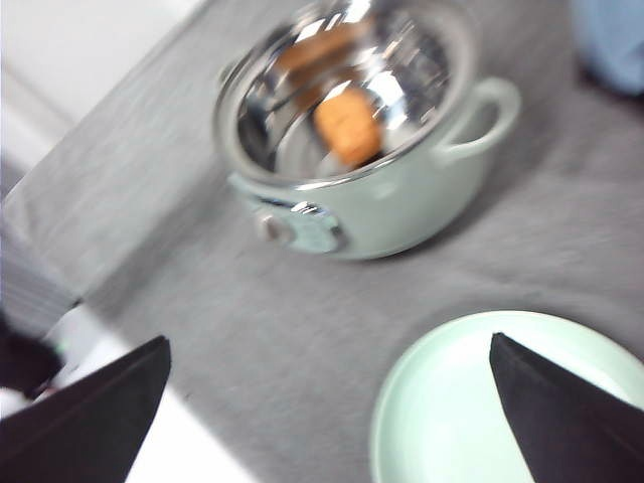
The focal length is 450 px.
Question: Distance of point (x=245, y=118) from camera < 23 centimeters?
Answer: Nope.

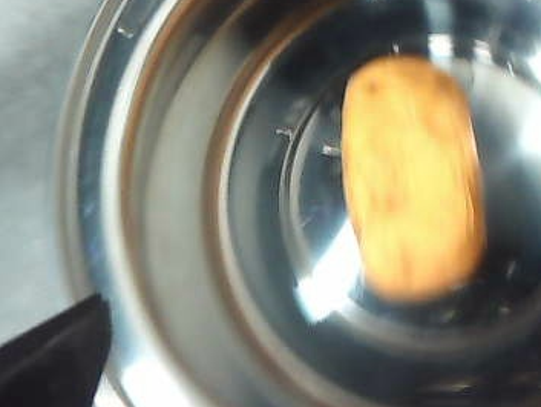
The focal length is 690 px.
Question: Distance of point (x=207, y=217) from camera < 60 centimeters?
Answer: Yep.

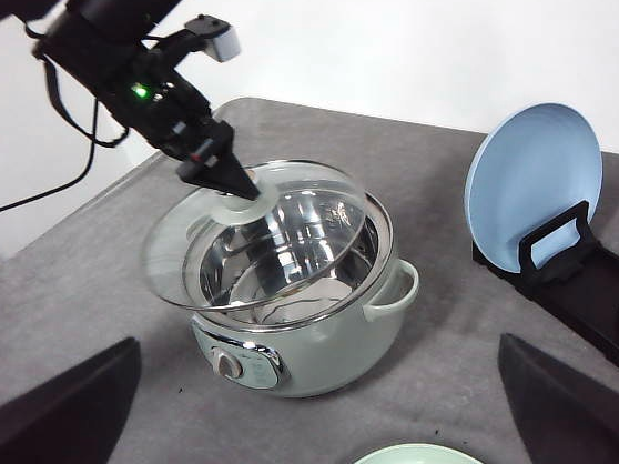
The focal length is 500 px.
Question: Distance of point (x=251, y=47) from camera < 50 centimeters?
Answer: Nope.

